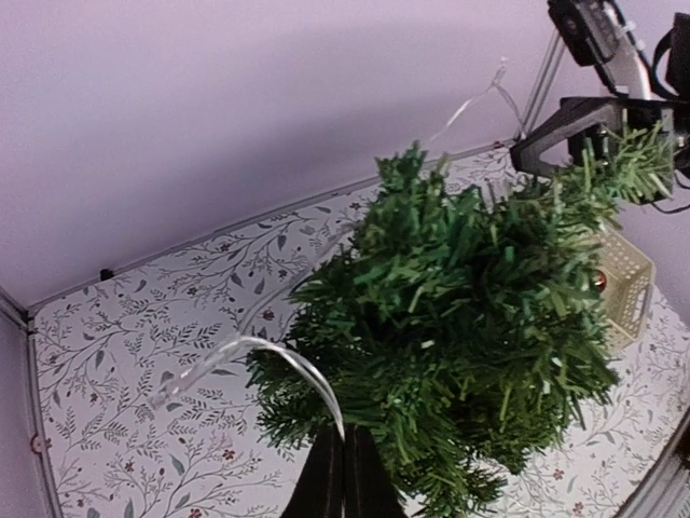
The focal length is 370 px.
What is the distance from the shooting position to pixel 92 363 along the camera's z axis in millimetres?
440

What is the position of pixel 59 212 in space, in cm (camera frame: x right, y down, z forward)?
(-40.8, -6.1, 42.3)

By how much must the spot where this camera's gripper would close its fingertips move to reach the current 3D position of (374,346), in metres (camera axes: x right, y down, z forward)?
(0.012, -0.016, 0.044)

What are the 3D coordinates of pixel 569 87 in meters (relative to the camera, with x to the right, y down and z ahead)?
(0.529, -0.385, 0.680)

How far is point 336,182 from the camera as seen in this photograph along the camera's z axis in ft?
2.231

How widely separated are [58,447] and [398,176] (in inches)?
22.09

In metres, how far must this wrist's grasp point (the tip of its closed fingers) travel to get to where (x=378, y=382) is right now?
0.042

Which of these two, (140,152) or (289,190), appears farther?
(289,190)

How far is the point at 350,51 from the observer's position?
18.89 inches

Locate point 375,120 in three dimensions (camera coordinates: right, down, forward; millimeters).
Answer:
(59, -232, 609)

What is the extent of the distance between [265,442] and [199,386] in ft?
0.379

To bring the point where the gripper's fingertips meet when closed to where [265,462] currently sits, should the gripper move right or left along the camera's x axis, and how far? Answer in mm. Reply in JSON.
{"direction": "left", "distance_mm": 92}

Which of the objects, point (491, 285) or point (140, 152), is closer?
point (491, 285)

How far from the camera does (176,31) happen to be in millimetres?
344

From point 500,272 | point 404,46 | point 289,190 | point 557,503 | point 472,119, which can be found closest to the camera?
point 500,272

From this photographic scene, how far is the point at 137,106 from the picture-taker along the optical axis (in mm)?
387

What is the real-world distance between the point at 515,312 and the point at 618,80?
0.202m

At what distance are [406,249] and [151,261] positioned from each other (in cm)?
55.3

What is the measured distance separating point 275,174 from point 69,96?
346 mm

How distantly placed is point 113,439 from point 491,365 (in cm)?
48.8

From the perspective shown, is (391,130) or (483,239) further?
(391,130)

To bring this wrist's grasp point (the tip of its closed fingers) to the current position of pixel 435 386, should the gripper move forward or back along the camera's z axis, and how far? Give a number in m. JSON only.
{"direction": "forward", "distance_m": 0.042}

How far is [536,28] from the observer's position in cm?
59.8

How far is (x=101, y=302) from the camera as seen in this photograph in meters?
0.501

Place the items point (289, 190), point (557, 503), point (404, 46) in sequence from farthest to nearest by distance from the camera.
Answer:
point (289, 190)
point (404, 46)
point (557, 503)

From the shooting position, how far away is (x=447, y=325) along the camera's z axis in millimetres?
127

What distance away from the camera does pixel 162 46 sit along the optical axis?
349 mm
